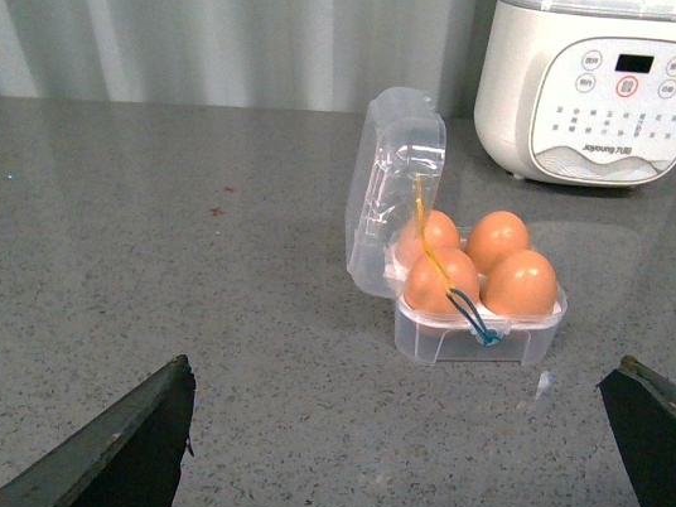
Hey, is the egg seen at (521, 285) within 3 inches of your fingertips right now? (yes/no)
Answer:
no
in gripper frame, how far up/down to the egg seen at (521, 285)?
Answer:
down 3.0 inches
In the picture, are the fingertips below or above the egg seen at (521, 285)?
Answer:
below
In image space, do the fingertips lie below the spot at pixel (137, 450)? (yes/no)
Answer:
no
